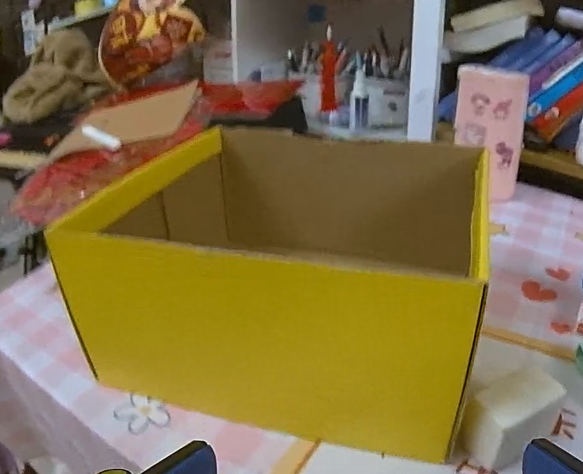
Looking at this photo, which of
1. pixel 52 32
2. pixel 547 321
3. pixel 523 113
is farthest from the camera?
pixel 52 32

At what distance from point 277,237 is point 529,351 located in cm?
25.0

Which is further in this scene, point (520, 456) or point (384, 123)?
point (384, 123)

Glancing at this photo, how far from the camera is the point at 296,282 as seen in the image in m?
0.21

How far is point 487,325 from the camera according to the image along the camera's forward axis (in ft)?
1.09

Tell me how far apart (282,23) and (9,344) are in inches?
33.52

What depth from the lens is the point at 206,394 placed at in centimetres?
26.5

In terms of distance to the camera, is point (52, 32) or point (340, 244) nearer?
point (340, 244)

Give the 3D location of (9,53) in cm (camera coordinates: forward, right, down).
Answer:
(193.8, -140.7, -95.8)

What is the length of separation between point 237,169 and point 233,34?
572 millimetres

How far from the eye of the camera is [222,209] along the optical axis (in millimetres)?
453

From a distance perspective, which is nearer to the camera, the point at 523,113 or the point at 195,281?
the point at 195,281

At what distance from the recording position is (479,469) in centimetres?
21.9

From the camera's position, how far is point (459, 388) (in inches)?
7.80

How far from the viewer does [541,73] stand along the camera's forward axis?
61.2 centimetres

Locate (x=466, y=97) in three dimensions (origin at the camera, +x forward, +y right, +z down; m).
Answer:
(0.514, 0.195, -0.170)

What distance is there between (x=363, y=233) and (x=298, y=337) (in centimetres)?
21.9

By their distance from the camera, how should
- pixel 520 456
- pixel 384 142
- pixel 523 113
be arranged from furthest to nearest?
pixel 523 113, pixel 384 142, pixel 520 456

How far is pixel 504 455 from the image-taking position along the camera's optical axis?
0.21m

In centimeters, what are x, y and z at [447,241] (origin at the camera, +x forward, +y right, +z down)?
(40.0, 13.5, 0.2)

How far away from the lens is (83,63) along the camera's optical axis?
1138 mm

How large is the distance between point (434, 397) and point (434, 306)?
0.05 metres

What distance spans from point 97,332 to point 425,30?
57.0cm
